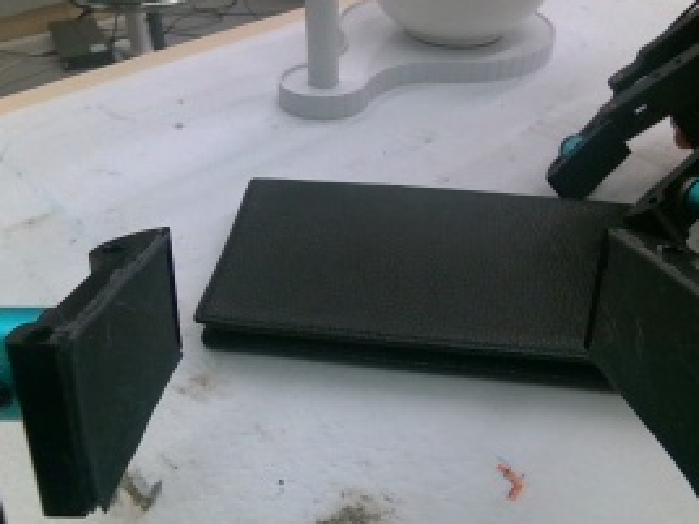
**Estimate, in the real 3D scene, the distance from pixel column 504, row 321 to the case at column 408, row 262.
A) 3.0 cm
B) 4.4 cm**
B

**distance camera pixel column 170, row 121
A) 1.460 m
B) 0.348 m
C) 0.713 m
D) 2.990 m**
B

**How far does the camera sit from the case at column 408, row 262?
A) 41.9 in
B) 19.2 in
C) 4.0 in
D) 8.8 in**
D

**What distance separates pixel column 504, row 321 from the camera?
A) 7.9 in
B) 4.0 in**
A

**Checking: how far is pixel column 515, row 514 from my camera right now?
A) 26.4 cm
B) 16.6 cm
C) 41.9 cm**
B

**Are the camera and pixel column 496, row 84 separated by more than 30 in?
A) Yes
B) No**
B

